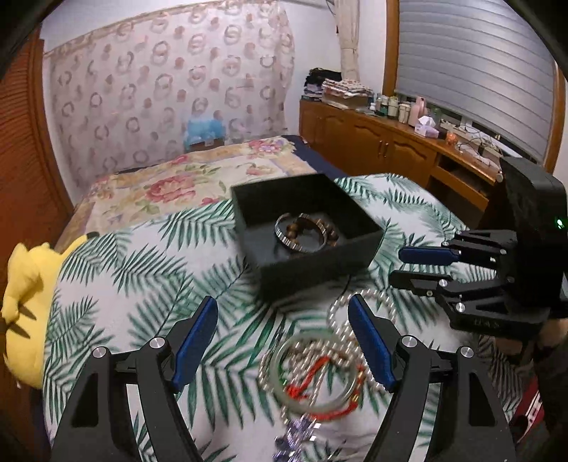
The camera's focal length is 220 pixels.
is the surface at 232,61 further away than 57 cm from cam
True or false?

true

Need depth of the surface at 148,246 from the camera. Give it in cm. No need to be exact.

I'd say 25 cm.

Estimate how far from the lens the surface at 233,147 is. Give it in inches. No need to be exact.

Estimated at 50 in.

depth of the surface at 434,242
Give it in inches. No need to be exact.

Estimated at 11 in.

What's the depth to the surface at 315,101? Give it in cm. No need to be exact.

175 cm.

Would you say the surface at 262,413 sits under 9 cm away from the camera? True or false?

false

